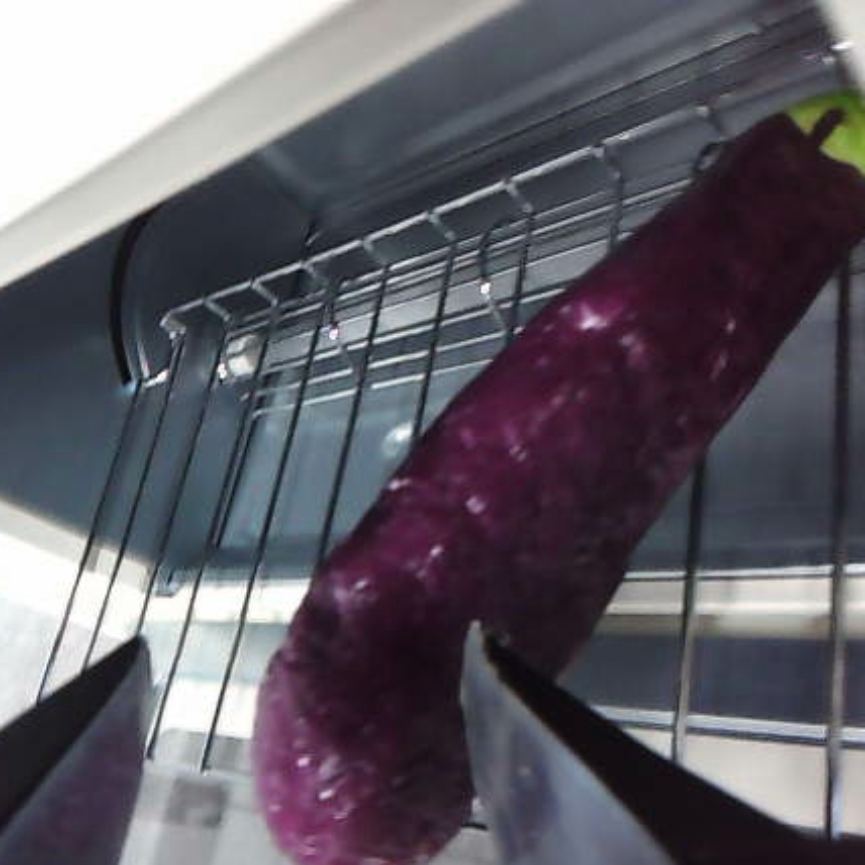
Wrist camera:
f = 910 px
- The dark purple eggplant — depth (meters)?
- about 0.136m
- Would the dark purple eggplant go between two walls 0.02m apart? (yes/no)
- no
